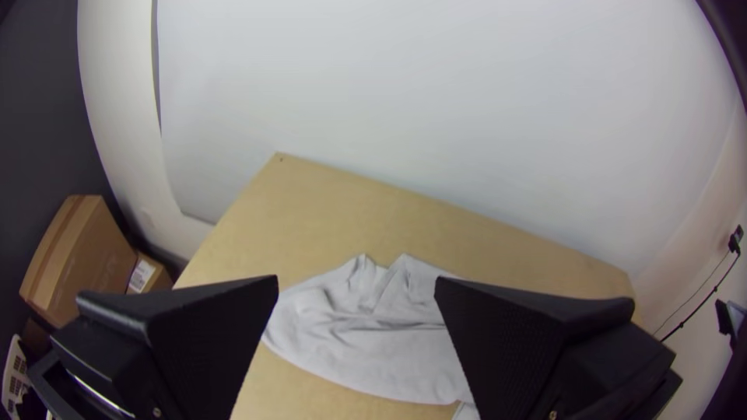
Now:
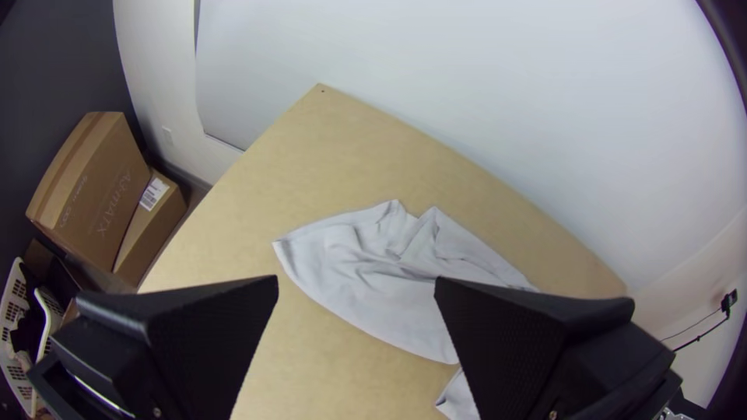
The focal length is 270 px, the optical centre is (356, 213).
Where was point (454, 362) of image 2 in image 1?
[451, 399]
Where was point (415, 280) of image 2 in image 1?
[392, 330]
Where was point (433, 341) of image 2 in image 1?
[422, 386]
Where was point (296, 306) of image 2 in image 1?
[276, 374]
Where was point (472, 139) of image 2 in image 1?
[434, 178]
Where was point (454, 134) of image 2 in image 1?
[415, 177]
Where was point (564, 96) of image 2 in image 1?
[515, 110]
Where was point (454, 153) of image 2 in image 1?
[418, 196]
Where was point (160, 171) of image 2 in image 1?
[145, 253]
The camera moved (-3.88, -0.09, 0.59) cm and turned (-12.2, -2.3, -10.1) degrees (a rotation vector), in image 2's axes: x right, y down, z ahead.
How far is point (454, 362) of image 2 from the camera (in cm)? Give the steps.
Same point in image 1: (451, 399)
Lens distortion: too large to triangulate
Estimated depth ≈ 31.4 cm
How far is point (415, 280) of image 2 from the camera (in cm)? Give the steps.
Same point in image 1: (392, 330)
Lens distortion: too large to triangulate
Estimated depth ≈ 35.4 cm
